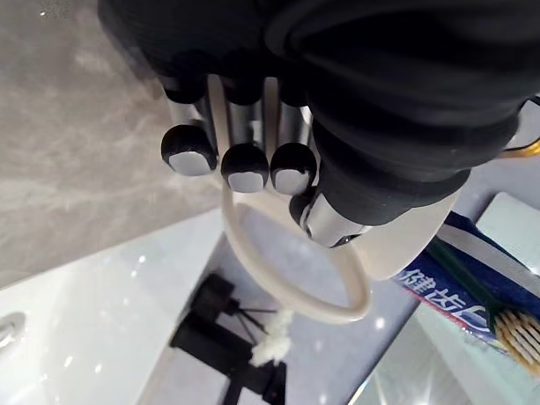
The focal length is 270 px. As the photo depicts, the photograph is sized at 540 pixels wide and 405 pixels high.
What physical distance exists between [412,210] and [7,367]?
37.8cm

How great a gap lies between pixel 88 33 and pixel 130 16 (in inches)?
3.06

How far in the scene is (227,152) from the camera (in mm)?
111

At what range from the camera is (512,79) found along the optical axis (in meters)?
0.041

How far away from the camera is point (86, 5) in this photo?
0.115m

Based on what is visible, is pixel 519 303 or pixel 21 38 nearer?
pixel 21 38

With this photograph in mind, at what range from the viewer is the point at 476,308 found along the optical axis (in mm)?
198

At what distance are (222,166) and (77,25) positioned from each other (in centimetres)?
9.2

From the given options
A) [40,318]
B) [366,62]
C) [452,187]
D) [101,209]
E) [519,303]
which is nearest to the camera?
[366,62]

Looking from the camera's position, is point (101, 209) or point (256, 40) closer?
point (256, 40)

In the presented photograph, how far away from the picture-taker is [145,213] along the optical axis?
260 mm

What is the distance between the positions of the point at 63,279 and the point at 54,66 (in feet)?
0.711

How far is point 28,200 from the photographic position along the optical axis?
16.6cm

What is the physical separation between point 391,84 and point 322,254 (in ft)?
1.158

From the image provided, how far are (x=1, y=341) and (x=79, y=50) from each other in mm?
261

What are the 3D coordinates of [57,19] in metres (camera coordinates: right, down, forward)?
(-0.089, -0.076, 0.114)

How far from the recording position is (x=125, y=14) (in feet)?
0.235

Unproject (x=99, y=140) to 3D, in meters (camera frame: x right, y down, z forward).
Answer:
(-0.108, -0.039, 0.173)

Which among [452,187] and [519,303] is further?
[519,303]

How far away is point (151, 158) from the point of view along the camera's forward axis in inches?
8.65

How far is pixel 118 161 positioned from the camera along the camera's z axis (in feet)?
0.651

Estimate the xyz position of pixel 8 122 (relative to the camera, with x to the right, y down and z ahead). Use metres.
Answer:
(-0.124, -0.038, 0.129)

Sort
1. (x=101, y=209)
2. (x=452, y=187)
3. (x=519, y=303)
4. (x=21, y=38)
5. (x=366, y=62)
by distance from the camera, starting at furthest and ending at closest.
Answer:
(x=101, y=209) > (x=519, y=303) > (x=21, y=38) > (x=452, y=187) > (x=366, y=62)
